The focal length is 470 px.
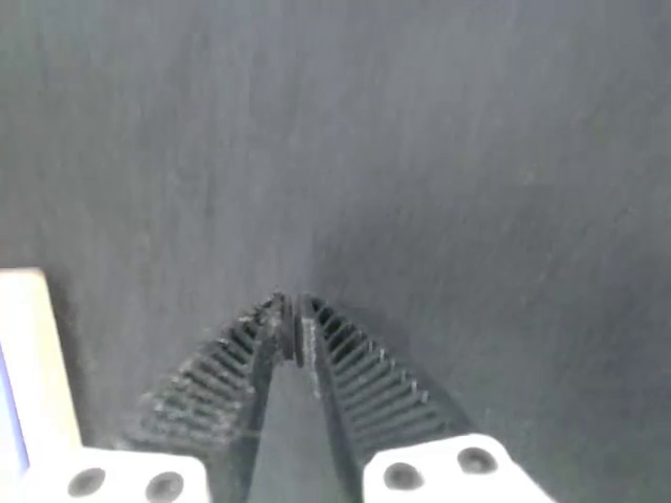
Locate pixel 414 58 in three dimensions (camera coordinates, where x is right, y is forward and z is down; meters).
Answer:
(0.022, 0.122, -0.048)

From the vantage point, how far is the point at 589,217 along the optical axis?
0.131 m

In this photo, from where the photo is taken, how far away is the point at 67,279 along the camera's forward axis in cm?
13.4

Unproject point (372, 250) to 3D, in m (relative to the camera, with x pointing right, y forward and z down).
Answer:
(0.012, 0.132, 0.002)

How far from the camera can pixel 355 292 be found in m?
0.135

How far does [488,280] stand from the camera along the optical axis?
0.441ft

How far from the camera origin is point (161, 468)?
7.2 centimetres

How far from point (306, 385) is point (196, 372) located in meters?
0.052

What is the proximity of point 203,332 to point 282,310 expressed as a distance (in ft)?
0.097

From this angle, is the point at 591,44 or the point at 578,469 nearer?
the point at 591,44

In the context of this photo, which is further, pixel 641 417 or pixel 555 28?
pixel 641 417

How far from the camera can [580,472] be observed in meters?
0.147

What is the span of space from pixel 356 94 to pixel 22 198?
0.094 metres

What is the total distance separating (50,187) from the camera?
12.8cm

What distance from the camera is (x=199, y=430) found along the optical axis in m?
0.083

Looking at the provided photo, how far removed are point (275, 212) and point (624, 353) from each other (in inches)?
4.29

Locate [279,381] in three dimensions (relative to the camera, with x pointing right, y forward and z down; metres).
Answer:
(-0.015, 0.140, 0.040)

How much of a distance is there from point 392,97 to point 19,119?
0.098m

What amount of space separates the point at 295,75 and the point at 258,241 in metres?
0.045

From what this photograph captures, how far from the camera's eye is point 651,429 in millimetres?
144
